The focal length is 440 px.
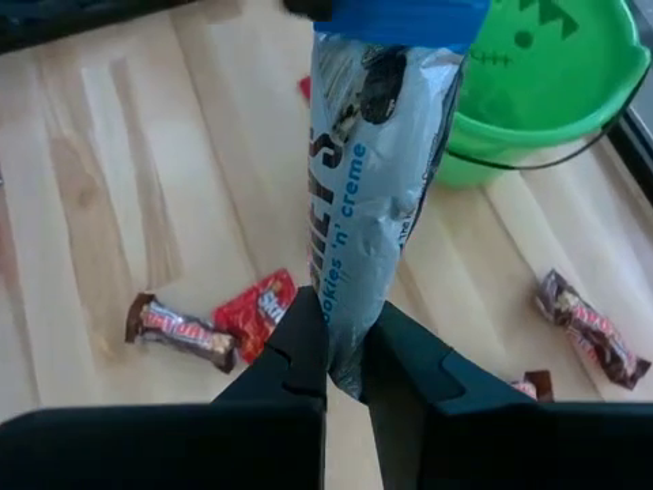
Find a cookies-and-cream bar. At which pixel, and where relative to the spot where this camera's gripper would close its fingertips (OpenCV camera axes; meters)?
(369,204), offset (0.000, -0.025, -0.030)

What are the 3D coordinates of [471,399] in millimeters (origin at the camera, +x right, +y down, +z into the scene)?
(20, 21, 61)

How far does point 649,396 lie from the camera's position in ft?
1.141

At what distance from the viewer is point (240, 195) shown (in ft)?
1.269

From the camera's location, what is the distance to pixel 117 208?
37.9 cm

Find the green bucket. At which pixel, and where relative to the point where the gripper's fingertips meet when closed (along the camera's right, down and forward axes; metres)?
[533,82], offset (0.165, -0.154, 0.261)

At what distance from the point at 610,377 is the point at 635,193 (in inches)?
6.84

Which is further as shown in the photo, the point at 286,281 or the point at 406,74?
the point at 286,281

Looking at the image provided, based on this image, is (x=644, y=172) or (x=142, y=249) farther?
(x=644, y=172)

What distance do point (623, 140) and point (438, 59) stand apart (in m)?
0.425

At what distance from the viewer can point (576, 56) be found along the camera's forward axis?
32.8 centimetres

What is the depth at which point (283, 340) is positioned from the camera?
0.079m

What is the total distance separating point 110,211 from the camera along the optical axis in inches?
14.87

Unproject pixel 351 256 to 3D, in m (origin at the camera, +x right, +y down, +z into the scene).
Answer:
(0.005, 0.002, 0.083)

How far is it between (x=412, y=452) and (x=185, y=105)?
40.9 centimetres

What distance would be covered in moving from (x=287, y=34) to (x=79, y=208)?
260 millimetres

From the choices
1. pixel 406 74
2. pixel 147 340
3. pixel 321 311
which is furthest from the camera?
pixel 147 340

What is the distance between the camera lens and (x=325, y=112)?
0.258ft

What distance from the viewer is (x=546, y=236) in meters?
0.386
